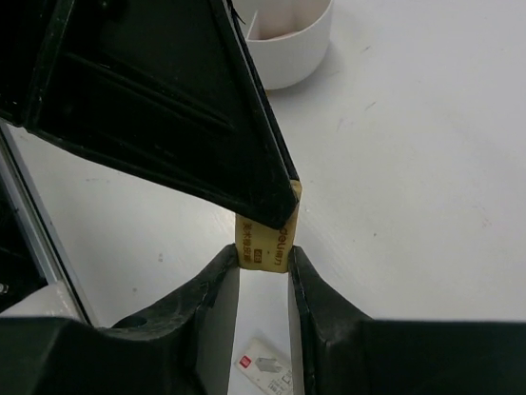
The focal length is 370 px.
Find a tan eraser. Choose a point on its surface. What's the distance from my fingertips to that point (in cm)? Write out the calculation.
Where the fingertips would meet: at (262, 254), depth ≈ 14.9 cm
Tan eraser: at (263, 246), depth ≈ 14.0 cm
Forward = object depth - fingertip depth = 14.0 - 14.9 = -0.9 cm
Right of the fingertips ≈ 0.1 cm
Down from the fingertips ≈ -0.4 cm
Distance = √(forward² + right² + down²) = √((-0.9)² + 0.1² + (-0.4)²) = 1.0 cm
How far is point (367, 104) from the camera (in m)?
0.445
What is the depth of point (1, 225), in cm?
39.6
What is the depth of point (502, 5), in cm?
49.5
